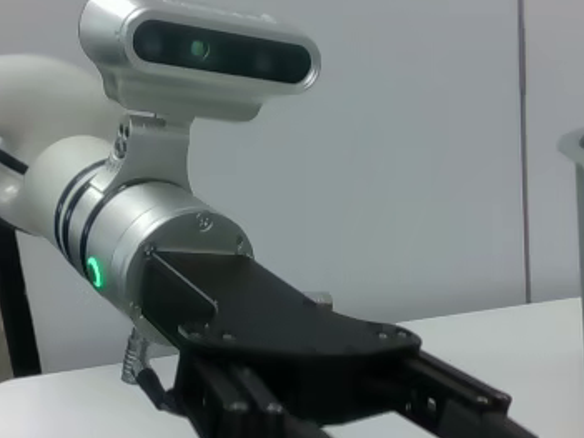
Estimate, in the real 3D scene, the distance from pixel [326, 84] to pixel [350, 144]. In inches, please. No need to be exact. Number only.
2

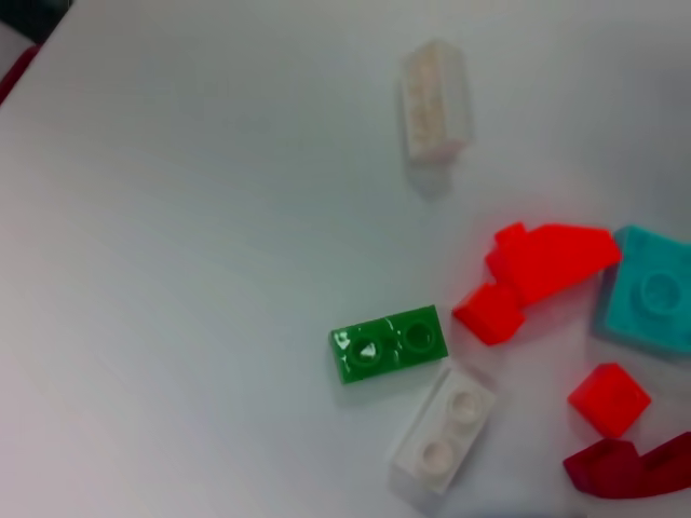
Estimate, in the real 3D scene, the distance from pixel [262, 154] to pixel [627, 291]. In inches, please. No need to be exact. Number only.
5

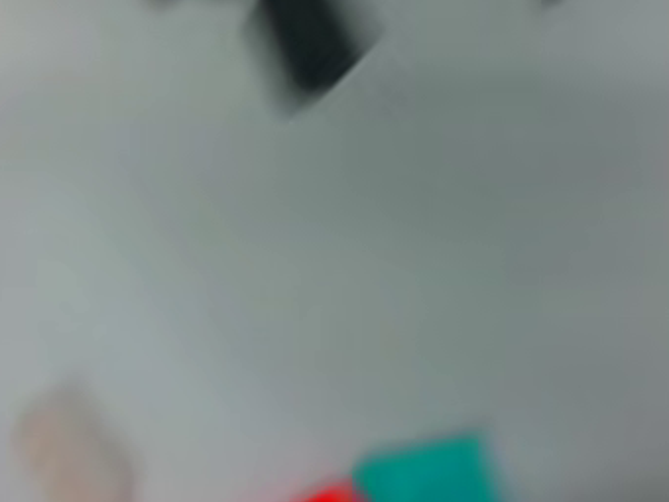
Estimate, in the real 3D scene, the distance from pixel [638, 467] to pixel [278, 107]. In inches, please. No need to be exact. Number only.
5

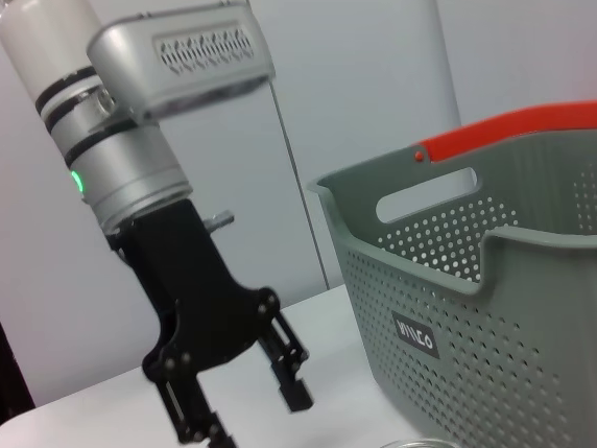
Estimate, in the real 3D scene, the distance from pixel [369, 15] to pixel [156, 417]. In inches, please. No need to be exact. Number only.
21

